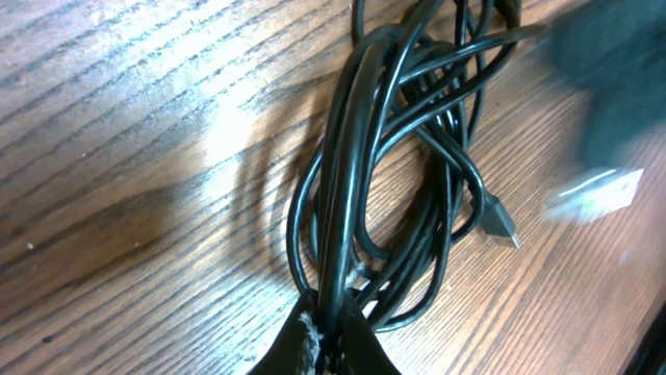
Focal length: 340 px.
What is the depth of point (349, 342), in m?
0.065
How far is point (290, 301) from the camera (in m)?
0.137
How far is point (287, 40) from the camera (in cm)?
12.5
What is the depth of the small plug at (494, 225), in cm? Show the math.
True size: about 1.5 cm
Edge pixels: (485, 231), (509, 216)
Apparent size = sqrt((509 - 485)^2 + (231 - 216)^2) = 28 px
Distance = focal length * true size / apparent size = 340 * 1.5 / 28 = 18.2 cm
